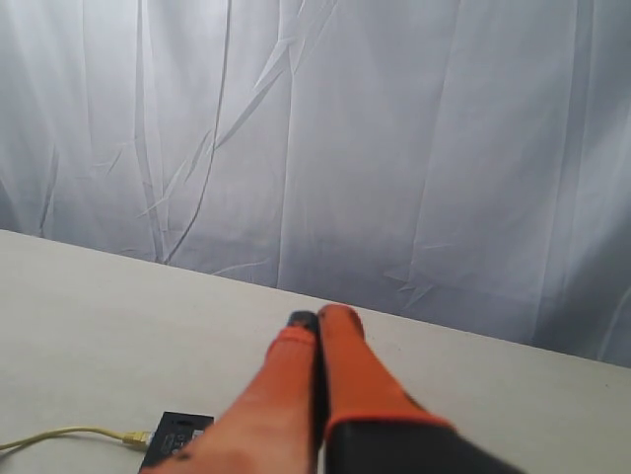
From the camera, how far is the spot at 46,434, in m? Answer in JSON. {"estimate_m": 0.498}
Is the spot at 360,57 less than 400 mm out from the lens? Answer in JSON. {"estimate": false}
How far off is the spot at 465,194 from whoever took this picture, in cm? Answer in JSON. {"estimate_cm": 84.1}
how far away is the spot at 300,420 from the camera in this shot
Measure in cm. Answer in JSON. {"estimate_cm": 7.1}
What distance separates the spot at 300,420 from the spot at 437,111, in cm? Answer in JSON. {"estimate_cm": 79.2}
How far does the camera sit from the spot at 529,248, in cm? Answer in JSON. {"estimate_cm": 84.3}
